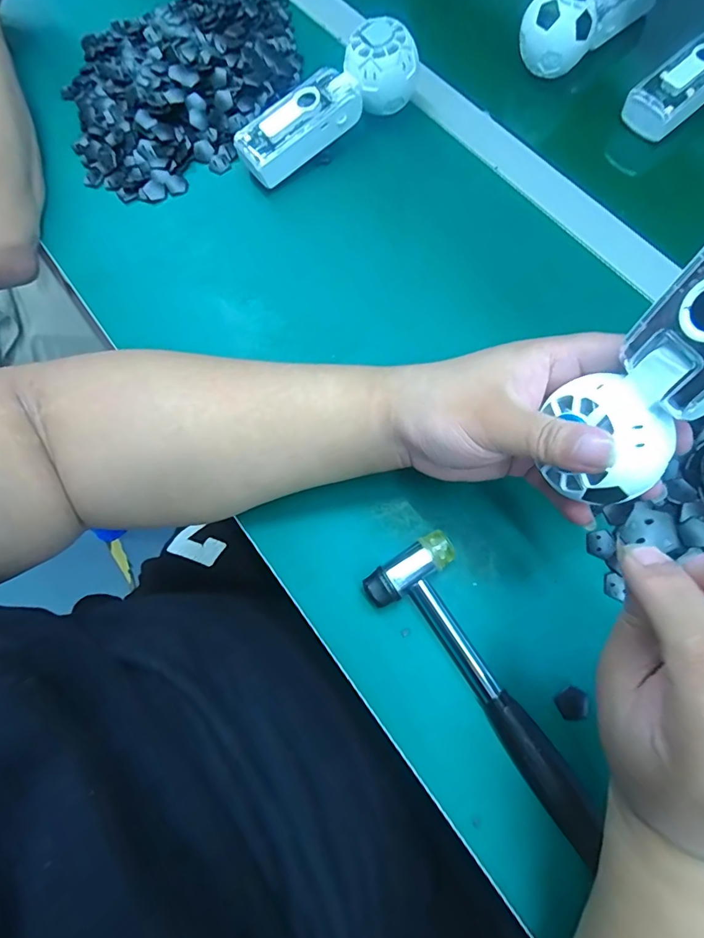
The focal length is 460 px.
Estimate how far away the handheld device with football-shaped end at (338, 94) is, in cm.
39.4
